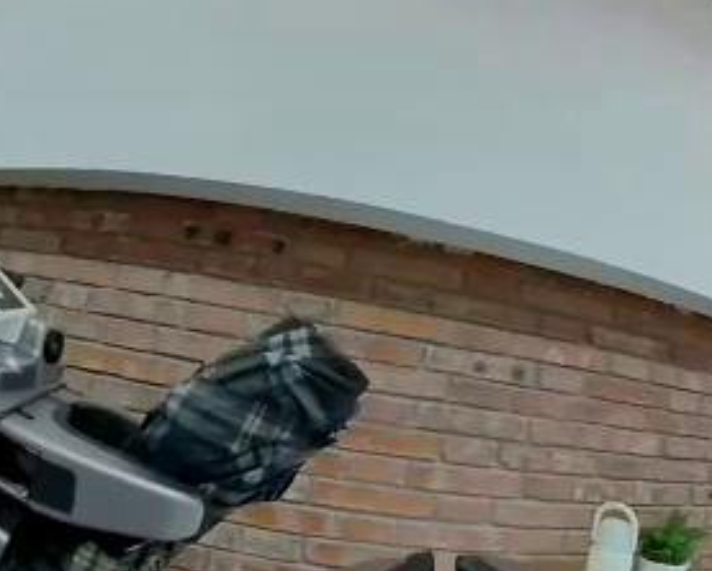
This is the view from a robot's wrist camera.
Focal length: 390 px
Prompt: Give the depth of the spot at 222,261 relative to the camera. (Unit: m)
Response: 0.866 meters

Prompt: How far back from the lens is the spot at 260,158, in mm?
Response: 780 millimeters

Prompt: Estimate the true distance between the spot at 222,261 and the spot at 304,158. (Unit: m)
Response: 0.285 meters

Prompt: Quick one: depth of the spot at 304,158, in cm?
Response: 77.4 centimeters

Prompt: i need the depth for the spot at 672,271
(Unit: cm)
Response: 67.7 centimeters

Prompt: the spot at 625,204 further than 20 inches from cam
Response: yes

